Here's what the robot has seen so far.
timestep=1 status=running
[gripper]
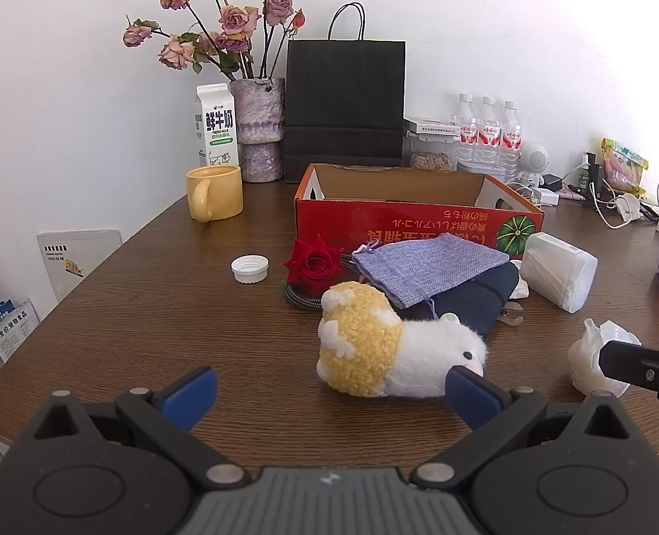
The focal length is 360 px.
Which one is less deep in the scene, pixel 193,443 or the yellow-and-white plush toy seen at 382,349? Pixel 193,443.
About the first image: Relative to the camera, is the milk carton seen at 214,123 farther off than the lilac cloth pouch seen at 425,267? Yes.
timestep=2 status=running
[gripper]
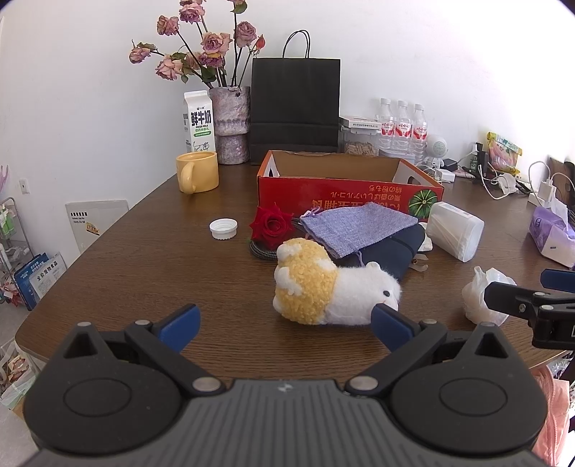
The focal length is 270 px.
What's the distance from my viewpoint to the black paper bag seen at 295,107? 69.3 centimeters.
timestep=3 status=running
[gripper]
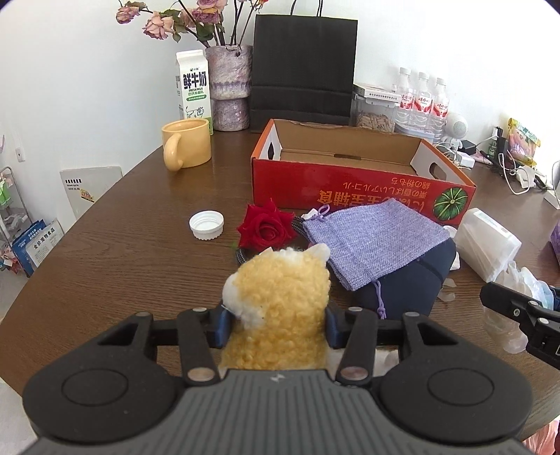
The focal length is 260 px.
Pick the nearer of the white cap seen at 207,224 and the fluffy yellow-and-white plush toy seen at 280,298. The fluffy yellow-and-white plush toy.
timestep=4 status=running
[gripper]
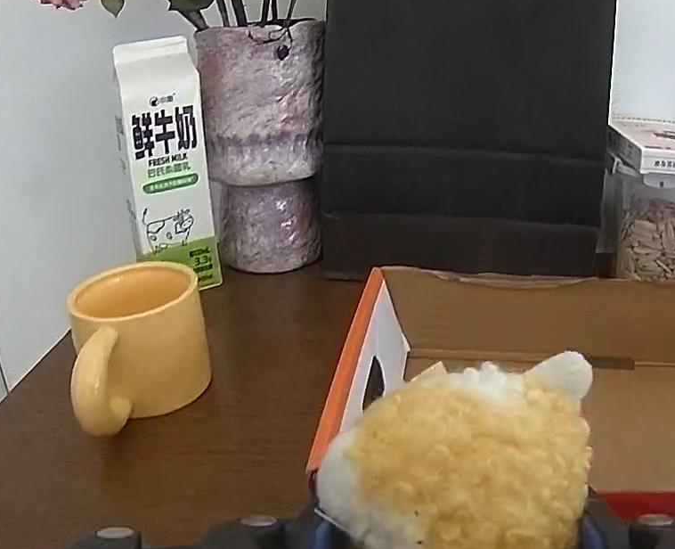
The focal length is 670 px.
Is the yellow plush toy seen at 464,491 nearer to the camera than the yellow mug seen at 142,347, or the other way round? The yellow plush toy.
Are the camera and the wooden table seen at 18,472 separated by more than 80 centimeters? No.
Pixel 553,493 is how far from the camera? 10.4 centimeters.
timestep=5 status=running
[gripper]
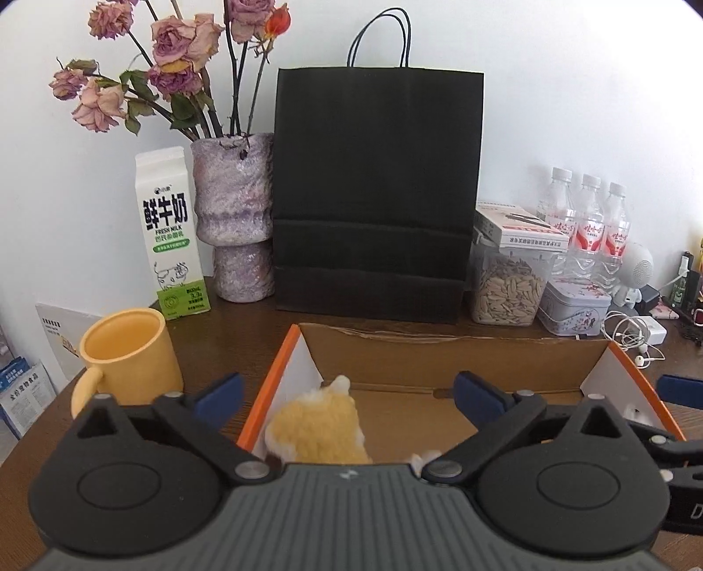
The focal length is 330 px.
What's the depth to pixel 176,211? 36.8 centimeters.
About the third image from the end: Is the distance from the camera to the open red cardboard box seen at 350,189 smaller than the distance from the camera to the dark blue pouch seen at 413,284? No.
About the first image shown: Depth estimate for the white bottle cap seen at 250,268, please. 38.4 centimeters.
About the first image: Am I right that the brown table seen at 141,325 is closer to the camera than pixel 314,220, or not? Yes.
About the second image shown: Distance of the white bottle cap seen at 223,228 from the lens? 38.2 centimeters.
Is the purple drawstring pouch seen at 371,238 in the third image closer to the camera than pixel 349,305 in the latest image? Yes.
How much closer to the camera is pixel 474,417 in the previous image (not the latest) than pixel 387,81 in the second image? 60.9 centimeters.
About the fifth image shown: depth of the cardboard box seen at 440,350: 28.4 centimeters.
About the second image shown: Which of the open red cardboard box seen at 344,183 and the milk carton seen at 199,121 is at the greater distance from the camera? The milk carton.
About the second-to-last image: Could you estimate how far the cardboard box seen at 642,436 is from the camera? 37.7 centimeters.
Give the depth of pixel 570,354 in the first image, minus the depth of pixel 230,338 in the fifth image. -15.6 centimeters.
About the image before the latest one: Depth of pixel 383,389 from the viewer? 39.9 centimeters.
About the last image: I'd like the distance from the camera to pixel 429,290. 41.7 centimeters.
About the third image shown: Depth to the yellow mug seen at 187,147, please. 43.9 centimeters.
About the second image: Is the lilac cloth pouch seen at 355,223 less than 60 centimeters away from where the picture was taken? Yes.
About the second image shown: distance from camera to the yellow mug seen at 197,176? 54.3 centimeters.
